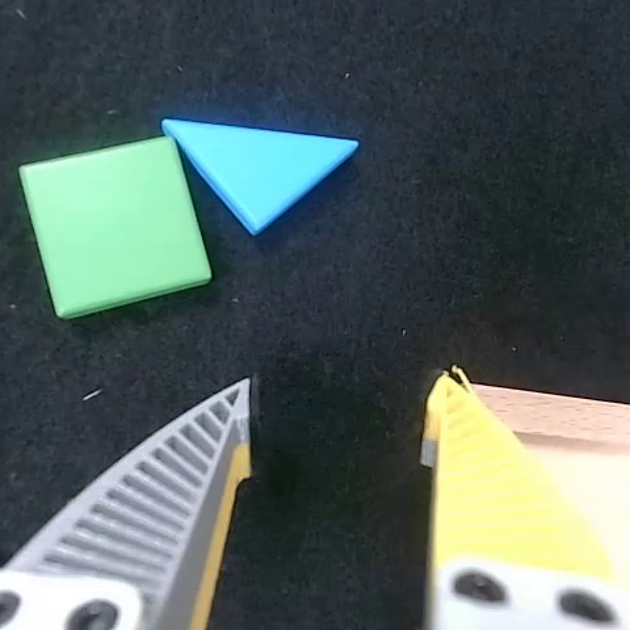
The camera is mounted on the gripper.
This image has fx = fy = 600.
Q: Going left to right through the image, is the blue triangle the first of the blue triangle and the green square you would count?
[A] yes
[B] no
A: B
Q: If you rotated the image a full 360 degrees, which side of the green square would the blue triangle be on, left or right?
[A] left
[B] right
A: B
